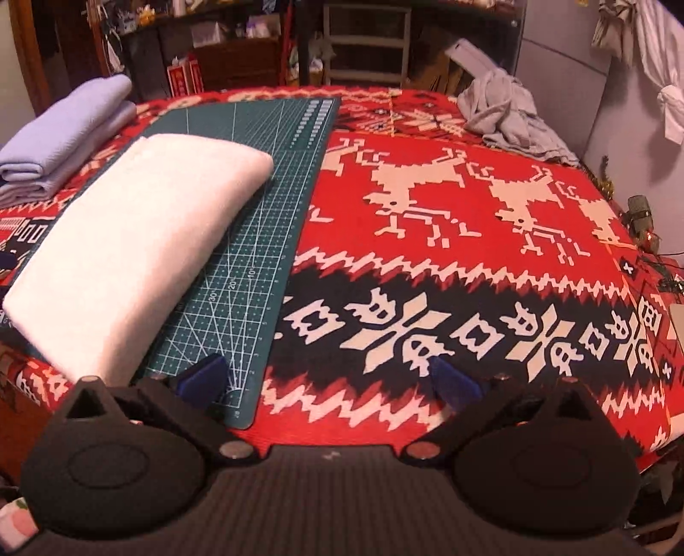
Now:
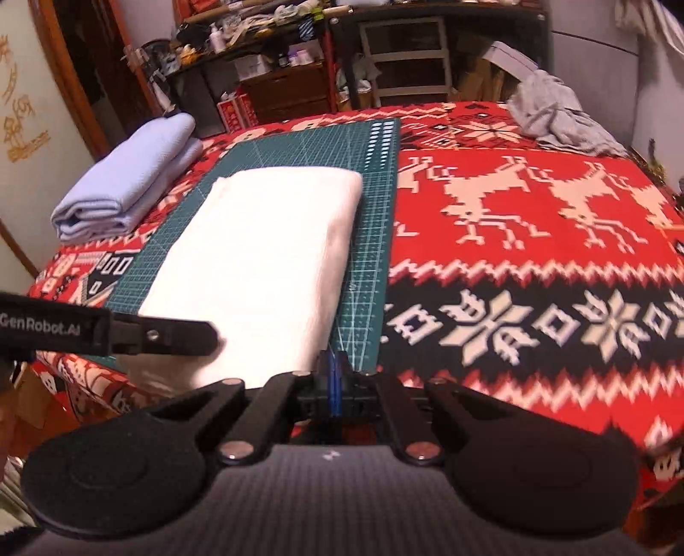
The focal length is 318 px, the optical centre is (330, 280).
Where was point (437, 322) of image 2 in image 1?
[339, 321]
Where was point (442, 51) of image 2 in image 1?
[404, 41]
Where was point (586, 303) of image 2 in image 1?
[515, 315]
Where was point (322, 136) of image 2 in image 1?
[256, 109]
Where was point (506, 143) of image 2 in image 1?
[448, 135]
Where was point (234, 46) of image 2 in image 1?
[194, 11]
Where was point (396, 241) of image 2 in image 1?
[307, 226]
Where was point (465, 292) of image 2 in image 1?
[376, 290]
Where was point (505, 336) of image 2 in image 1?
[415, 344]
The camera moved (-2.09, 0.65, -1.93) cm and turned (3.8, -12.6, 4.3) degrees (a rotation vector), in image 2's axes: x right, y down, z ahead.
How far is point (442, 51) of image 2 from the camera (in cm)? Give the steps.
Same point in image 1: (404, 41)
Lens distortion: too large to triangulate
Depth by eye ≈ 127.4 cm
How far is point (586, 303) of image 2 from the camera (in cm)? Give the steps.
Same point in image 1: (515, 315)
Lens distortion: too large to triangulate
Depth by eye ≈ 16.2 cm
